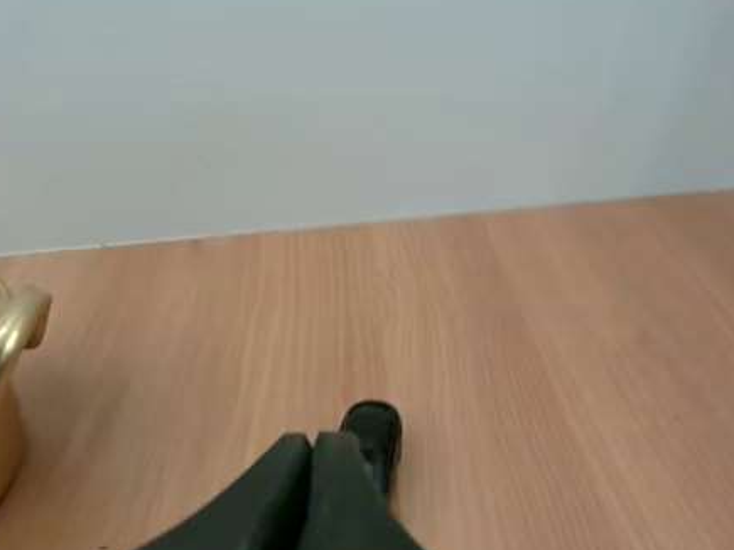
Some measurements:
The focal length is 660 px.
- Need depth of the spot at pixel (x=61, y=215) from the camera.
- 0.486 metres.
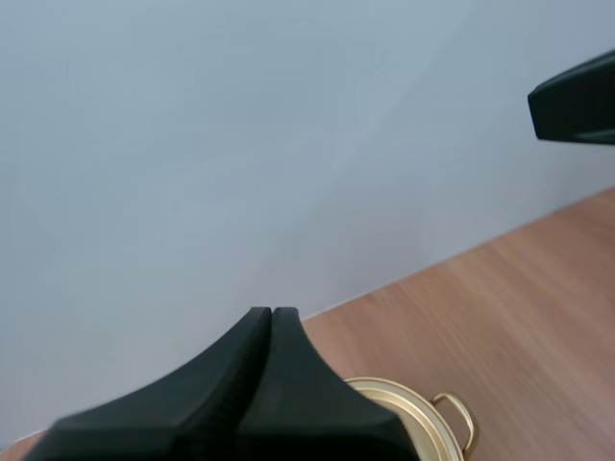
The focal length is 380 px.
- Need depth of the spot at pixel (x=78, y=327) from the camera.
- 0.423 metres.
